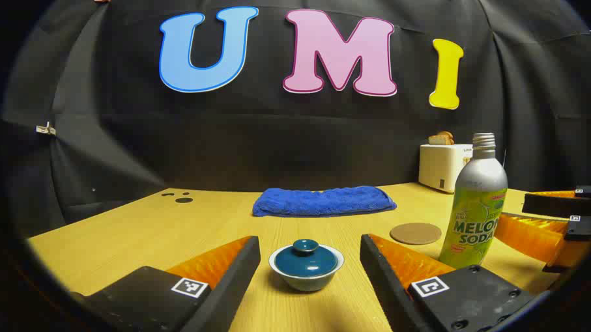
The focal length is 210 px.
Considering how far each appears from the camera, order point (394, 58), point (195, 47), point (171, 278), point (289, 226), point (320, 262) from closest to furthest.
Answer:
point (171, 278), point (320, 262), point (289, 226), point (195, 47), point (394, 58)

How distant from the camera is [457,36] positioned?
47.9 centimetres

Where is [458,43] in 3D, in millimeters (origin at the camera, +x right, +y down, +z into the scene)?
(645, -532, 491)

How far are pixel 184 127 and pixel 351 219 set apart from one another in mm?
558

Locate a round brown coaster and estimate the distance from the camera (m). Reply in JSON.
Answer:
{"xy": [416, 232], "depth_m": 0.312}

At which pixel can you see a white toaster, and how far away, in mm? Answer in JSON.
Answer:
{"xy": [444, 165], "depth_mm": 528}

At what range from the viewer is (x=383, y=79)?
0.565 meters

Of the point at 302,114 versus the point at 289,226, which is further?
the point at 302,114

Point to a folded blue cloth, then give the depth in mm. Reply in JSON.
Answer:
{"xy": [323, 200], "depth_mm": 518}

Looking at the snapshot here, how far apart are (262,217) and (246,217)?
3.9cm

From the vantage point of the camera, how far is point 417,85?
576 mm

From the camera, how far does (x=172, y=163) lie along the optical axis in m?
0.616

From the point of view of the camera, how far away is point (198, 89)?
1.727ft

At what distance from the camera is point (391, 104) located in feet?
1.980

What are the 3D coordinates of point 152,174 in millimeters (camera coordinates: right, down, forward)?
(-513, 49, 620)

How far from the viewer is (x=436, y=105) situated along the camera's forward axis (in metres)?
0.592

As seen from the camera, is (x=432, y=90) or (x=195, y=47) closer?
(x=195, y=47)

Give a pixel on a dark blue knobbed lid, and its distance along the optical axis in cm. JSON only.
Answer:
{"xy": [306, 257], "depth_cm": 19.3}

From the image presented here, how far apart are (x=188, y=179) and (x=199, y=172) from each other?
55 millimetres

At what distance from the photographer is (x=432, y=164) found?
0.599 m

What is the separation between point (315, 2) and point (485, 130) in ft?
2.955

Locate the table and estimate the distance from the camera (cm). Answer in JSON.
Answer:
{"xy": [153, 231], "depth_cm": 32.9}
